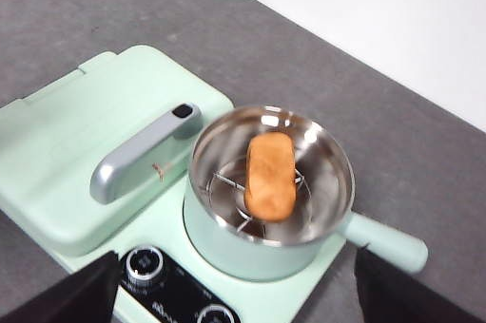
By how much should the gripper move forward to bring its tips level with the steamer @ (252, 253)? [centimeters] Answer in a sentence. The forward distance from the fingertips along the gripper's axis to the steamer @ (252, 253) is 21.1 centimetres.
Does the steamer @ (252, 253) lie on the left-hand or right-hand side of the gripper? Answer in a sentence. Aligning the TCP with the steamer @ (252, 253) requires a shift to the right.
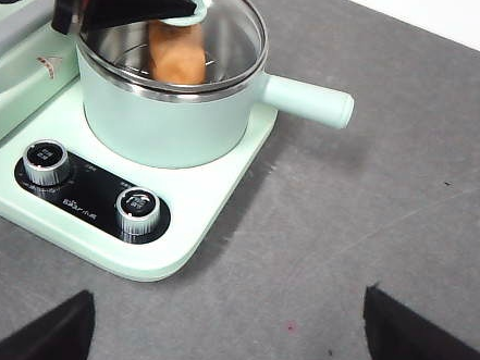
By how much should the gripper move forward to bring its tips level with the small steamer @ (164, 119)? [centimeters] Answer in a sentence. The forward distance from the fingertips along the gripper's axis to the small steamer @ (164, 119) is 26.7 centimetres.
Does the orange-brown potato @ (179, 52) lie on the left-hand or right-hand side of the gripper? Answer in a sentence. Aligning the TCP with the orange-brown potato @ (179, 52) requires a shift to the left.
